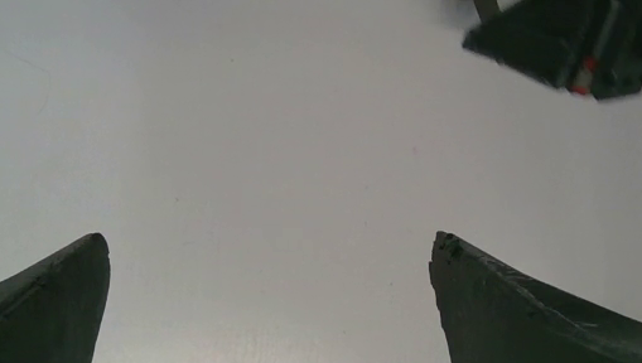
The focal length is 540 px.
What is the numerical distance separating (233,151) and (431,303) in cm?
18.3

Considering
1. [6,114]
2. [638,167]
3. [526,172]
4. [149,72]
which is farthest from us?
[638,167]

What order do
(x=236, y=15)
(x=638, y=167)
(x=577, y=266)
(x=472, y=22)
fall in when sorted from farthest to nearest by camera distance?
(x=638, y=167), (x=577, y=266), (x=472, y=22), (x=236, y=15)

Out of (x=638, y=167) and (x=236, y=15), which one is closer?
(x=236, y=15)

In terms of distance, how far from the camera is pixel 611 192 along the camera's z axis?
47.8 centimetres

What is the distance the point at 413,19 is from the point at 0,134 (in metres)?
0.258

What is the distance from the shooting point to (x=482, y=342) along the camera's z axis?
115 mm

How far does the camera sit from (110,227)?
27.7 cm

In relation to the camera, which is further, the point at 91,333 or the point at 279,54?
the point at 279,54

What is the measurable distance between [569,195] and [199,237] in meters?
0.307

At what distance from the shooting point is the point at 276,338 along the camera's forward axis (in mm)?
330

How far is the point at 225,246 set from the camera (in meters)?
0.310

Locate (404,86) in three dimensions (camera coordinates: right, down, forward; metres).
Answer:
(0.054, -0.063, 0.364)

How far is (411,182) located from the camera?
0.373 m

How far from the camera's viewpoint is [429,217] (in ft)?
1.254

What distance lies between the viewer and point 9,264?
0.834ft

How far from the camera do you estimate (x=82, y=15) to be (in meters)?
0.263

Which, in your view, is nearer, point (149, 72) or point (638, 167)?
point (149, 72)

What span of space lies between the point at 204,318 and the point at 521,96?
0.282m

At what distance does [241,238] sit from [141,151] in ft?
0.251

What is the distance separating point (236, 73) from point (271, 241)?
0.331ft

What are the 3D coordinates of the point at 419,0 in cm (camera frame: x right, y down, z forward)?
(6.4, -12.0, 36.5)

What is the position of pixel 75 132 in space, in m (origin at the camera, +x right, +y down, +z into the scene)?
(-0.125, -0.025, 0.265)
